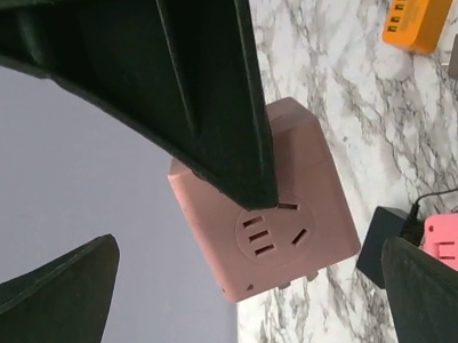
- With only the camera's flash lighting them and equally reflective surfaces, which should I tell someone will look dimmer, the pink square adapter near (x=257, y=252) or the black adapter near (x=392, y=223)?
- The black adapter
- Which direction, left or right, would the black adapter near (x=392, y=223) travel in this view if relocated to the gripper's other side?
- Left
- Which of the pink square adapter near (x=257, y=252) or the black adapter near (x=392, y=223) could a straight wire from the camera reach using the shorter length?
- The pink square adapter
- If this image were projected onto a thin translucent screen, which side of the black adapter near (x=392, y=223) would the pink square adapter near (x=257, y=252) seem to be on, left or right, to someone standing behind the screen?
- Right
